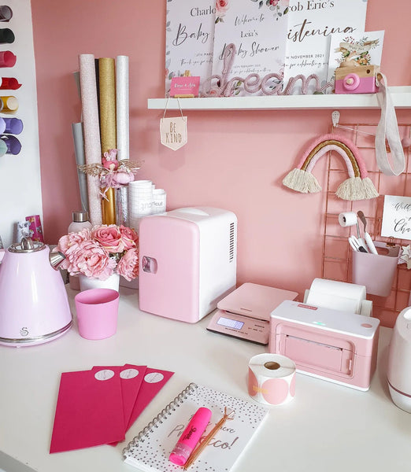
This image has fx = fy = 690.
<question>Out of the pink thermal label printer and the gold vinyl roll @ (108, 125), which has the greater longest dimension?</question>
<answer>gold vinyl roll</answer>
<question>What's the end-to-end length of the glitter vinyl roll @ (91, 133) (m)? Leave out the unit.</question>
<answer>0.42</answer>
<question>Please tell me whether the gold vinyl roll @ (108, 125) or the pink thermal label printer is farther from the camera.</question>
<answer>gold vinyl roll</answer>
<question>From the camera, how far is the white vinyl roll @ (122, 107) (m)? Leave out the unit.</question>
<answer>1.73</answer>
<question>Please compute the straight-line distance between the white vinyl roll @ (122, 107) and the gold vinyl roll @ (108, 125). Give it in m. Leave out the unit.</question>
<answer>0.06</answer>
